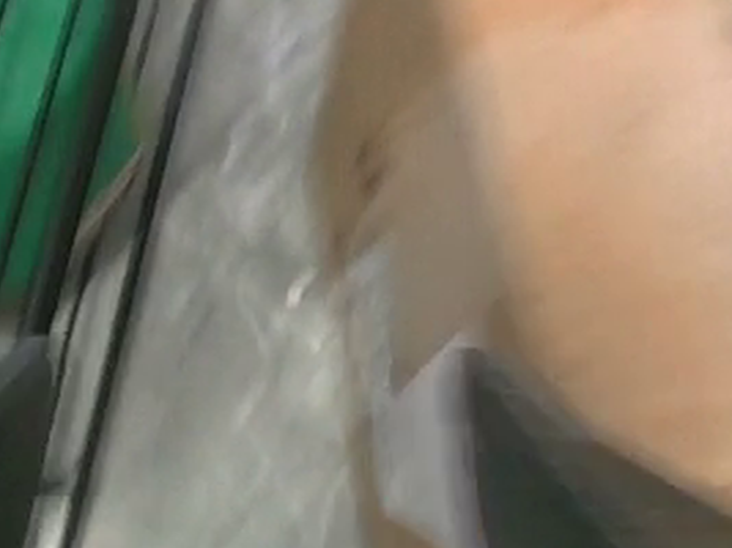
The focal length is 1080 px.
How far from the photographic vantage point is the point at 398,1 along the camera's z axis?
22.2cm

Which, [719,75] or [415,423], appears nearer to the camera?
[719,75]

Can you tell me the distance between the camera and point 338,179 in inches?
13.52

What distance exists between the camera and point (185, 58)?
407 mm

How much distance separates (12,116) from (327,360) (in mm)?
162

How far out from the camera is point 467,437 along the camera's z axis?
0.425 feet

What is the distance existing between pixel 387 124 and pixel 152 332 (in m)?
0.16

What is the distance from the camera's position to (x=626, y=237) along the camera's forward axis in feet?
0.59

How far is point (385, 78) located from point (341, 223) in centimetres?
11.4

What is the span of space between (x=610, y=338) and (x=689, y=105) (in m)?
0.04

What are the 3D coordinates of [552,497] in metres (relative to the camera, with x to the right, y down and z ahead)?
(0.016, 0.019, 0.094)

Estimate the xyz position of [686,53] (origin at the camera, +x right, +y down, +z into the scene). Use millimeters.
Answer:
(55, -38, 187)

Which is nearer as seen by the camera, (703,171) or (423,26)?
(703,171)

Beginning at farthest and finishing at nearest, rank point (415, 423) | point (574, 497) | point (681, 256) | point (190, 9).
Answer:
point (190, 9) > point (415, 423) > point (681, 256) > point (574, 497)

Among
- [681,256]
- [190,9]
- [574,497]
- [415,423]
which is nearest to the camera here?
[574,497]

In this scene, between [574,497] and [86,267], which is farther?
[86,267]

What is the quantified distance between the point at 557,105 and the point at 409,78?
0.05 meters

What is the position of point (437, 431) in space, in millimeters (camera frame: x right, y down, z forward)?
(16, 37, 254)

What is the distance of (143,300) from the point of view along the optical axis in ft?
1.26

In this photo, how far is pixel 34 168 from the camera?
0.27 metres

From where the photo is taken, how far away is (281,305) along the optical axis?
391mm

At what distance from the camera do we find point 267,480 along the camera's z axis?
1.228 ft
